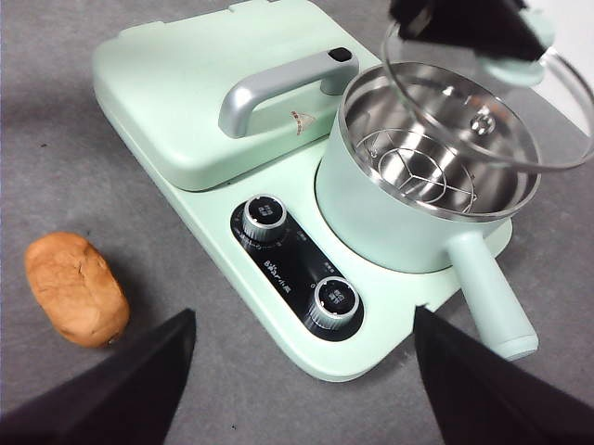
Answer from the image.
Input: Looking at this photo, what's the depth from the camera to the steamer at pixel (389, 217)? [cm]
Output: Maybe 29.2 cm.
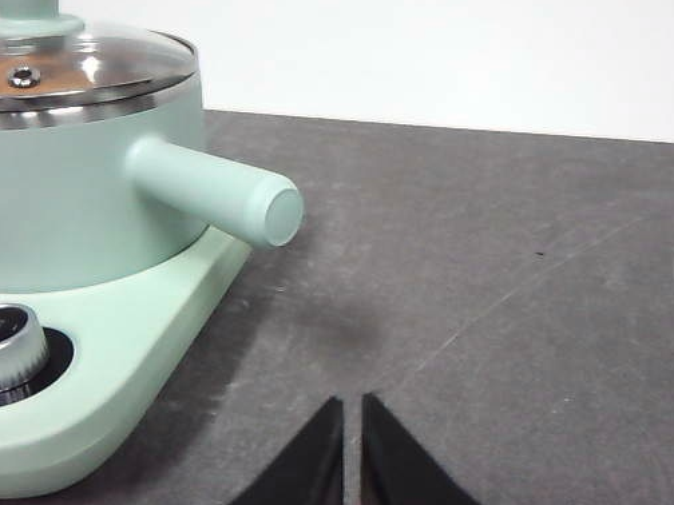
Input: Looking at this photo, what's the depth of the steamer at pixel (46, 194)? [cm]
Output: Maybe 26.9 cm.
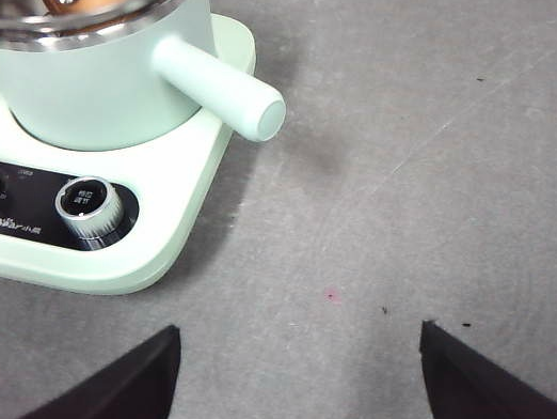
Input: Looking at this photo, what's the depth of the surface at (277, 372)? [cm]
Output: Maybe 29.6 cm.
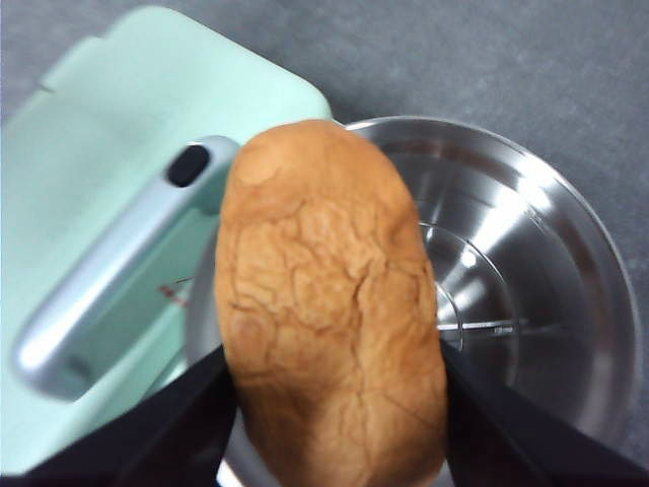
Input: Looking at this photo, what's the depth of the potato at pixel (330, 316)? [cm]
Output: Maybe 8.8 cm.
